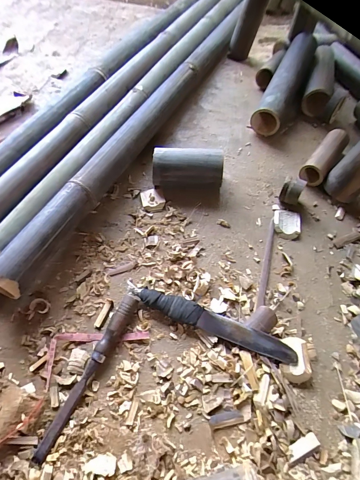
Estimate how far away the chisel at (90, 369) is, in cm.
40.9
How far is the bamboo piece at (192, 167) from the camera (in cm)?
58.2
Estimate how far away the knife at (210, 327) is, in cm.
45.1
